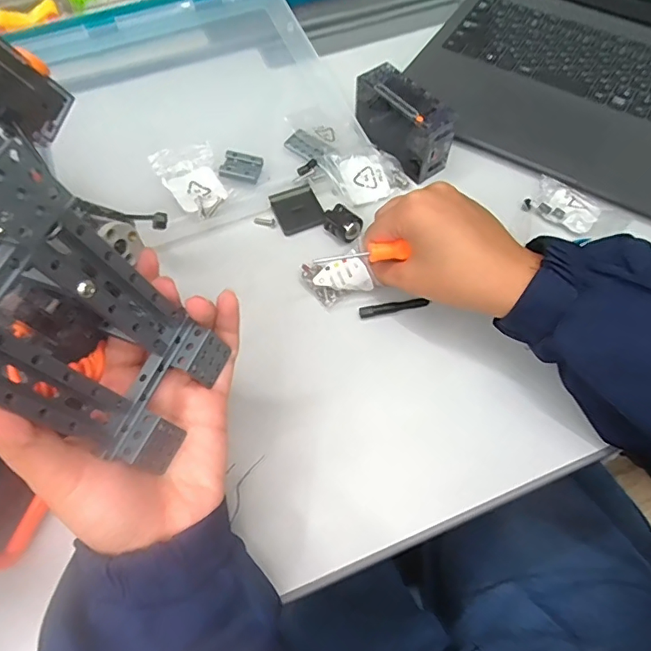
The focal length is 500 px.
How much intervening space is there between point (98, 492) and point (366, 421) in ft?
0.582

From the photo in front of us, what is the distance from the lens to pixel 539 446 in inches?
12.88

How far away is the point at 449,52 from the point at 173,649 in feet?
1.740

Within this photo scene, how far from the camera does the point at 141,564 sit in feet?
0.736

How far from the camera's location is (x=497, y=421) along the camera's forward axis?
0.337 metres

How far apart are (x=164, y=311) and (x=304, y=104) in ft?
1.016

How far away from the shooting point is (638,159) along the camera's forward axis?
1.509ft

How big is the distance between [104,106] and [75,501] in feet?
1.291

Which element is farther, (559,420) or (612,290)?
(559,420)

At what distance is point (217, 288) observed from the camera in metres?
0.390

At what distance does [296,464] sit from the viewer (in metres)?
0.320

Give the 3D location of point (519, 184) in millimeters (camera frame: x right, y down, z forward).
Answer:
(161, -117, 416)

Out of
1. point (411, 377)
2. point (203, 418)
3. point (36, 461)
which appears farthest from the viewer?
point (411, 377)

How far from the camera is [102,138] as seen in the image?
0.461 metres

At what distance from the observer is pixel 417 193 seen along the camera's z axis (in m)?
0.309

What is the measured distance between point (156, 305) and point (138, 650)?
152 mm

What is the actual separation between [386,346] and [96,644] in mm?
237

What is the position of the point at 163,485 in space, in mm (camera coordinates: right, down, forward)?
(-78, 77, 241)

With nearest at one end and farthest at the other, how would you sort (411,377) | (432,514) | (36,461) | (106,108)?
(36,461) < (432,514) < (411,377) < (106,108)

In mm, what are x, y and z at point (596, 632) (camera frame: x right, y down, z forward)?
(215, 242, 395)

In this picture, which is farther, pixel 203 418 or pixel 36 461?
pixel 203 418

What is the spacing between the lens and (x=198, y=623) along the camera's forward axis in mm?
226
